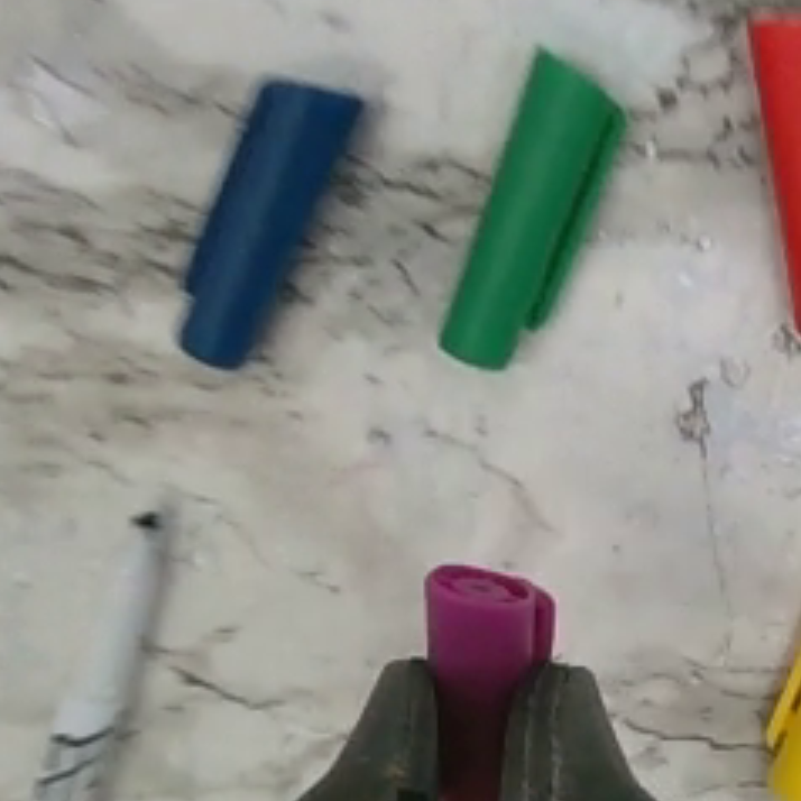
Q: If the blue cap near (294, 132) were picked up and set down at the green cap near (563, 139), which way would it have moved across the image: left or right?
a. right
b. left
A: a
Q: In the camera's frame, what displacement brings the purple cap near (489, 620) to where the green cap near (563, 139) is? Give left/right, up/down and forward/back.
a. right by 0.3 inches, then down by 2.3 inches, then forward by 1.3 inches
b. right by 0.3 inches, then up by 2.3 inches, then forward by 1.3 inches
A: b
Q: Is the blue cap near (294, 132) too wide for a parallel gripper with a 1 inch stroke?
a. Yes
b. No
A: b
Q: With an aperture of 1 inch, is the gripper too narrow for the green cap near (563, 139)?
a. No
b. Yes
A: a
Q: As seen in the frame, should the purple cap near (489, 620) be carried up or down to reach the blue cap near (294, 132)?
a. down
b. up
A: b
